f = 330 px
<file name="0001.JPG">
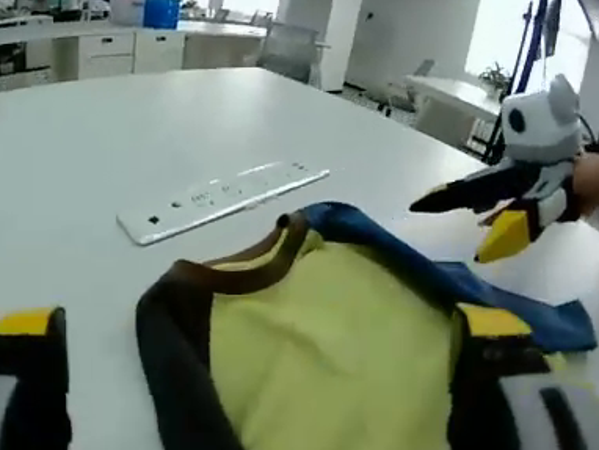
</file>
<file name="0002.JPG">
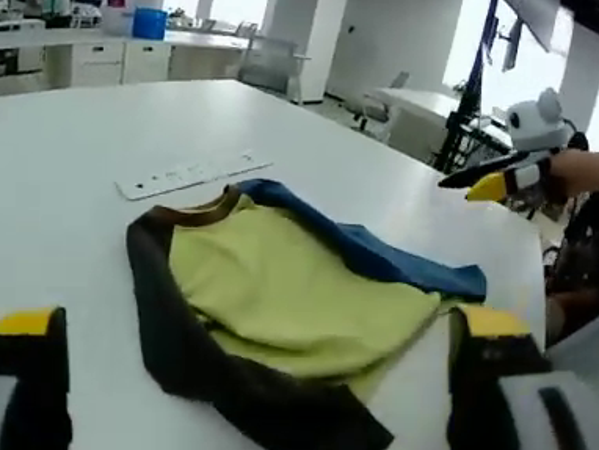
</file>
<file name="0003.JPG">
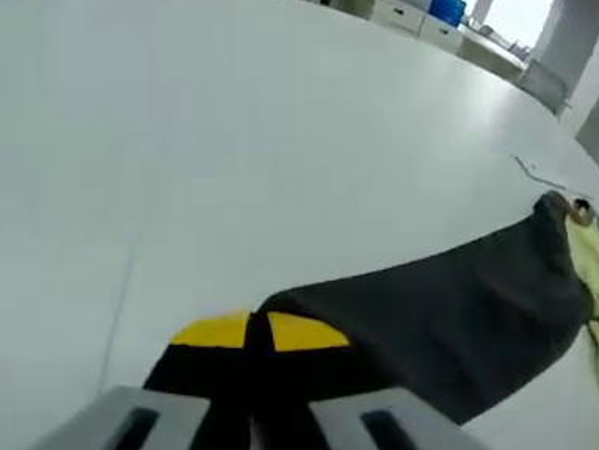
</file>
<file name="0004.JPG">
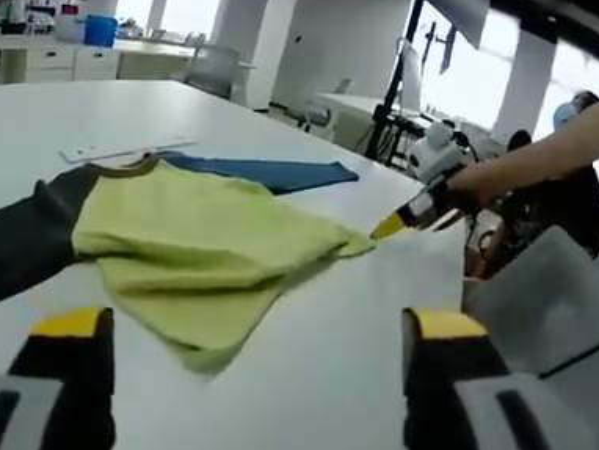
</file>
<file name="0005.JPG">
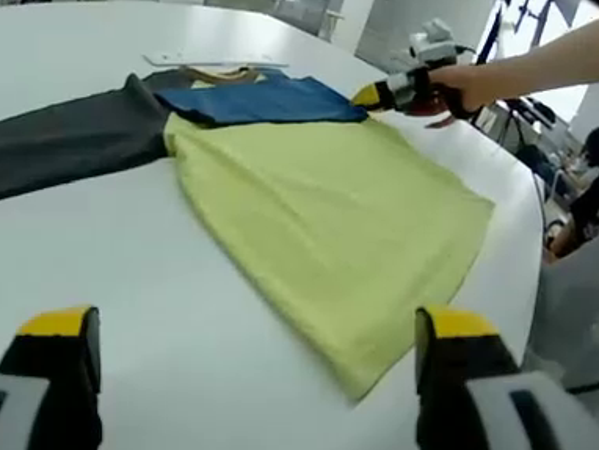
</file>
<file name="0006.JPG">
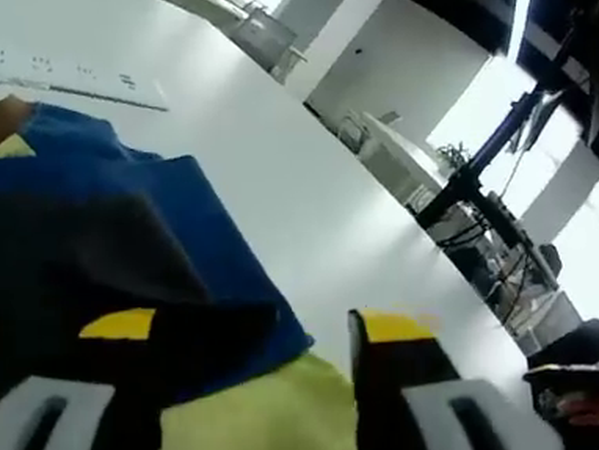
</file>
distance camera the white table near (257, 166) Roughly 307 mm.
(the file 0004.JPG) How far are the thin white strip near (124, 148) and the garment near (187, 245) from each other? That's roughly 318 mm.
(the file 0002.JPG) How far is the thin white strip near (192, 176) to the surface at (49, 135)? They're about 306 mm apart.
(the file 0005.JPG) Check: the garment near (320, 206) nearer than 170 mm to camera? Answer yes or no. No.
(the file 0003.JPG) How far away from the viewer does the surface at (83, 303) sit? Estimated at 120 mm.
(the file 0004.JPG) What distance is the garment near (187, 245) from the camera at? Around 320 mm.
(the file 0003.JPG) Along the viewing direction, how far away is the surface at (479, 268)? 206 mm from the camera.
